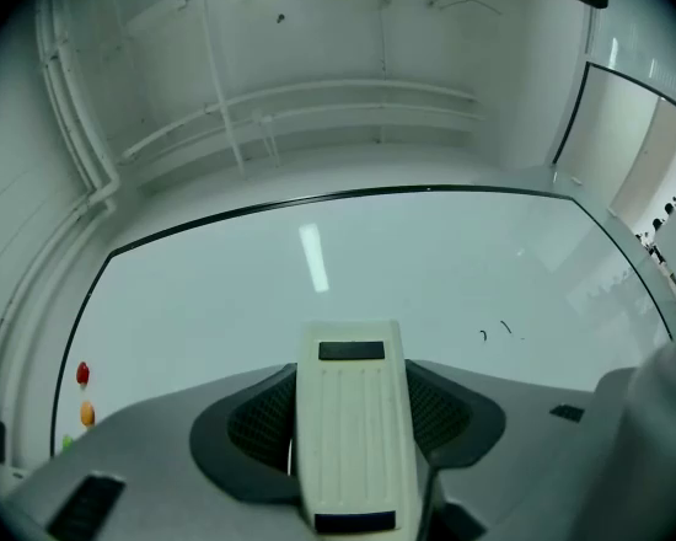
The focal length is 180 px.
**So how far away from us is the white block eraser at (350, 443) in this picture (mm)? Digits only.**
59

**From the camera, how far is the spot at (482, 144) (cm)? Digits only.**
141.0

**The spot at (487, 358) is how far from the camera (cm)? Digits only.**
11.3

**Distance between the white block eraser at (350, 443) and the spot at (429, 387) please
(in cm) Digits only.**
3.9

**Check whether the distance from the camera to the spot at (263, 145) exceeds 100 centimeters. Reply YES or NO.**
YES.

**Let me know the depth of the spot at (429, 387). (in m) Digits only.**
0.060

